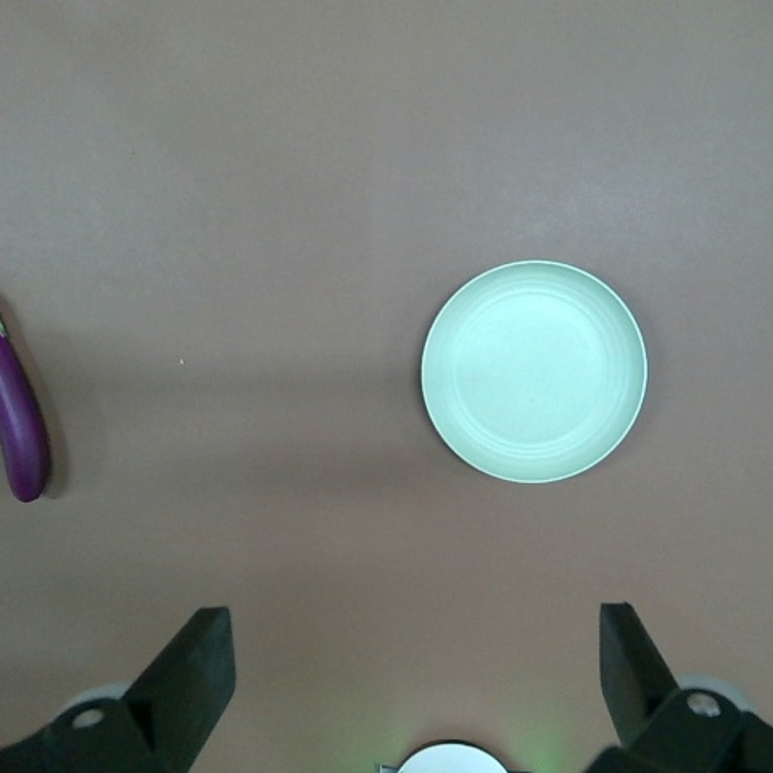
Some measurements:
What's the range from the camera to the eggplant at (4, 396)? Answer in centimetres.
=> Roughly 63.1 cm from the viewpoint.
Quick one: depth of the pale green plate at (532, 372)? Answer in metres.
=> Roughly 0.634 m from the viewpoint.
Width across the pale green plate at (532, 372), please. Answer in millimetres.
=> About 224 mm.
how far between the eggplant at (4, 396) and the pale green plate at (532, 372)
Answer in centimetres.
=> Just about 54.0 cm.
